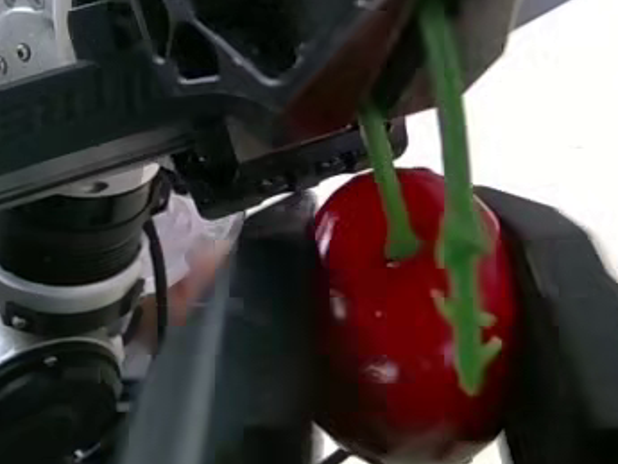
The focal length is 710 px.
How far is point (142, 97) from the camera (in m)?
0.11
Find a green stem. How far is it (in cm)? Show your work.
Pixel: (403, 242)
Edge pixels: (374, 107), (404, 256)
Apparent size = sqrt((404 - 374)^2 + (256 - 107)^2) = 152 px
Actual size: about 1.5 cm
Depth = focal length * actual size / apparent size = 710 * 1.5 / 152 = 7.0 cm
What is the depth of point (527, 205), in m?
0.08
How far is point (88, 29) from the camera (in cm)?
10.9
